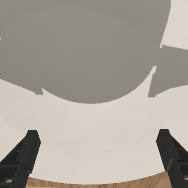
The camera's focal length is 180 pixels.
Let me know the depth of the plate seen at (101, 83). A rough figure will do. Don't use digits.

fourteen centimetres

What's the z-distance of the surface at (93, 109) from the camera? A rough figure will do. Don't use digits.

sixteen centimetres

Check whether the distance from the camera to the surface at (84, 11) exceeds 6 centimetres.

yes

How far does the camera sit from the surface at (150, 47)? A rough figure will do. Don't use digits.

twelve centimetres

I want to know how far the surface at (89, 97) is from the camera. A rough figure will do. Don't use digits.

fifteen centimetres

Depth of the surface at (79, 59) from the viewer? A rough figure will do. Don't use digits.

thirteen centimetres

Camera-to-surface at (85, 46) range? A rough figure will do. Don't use digits.

twelve centimetres

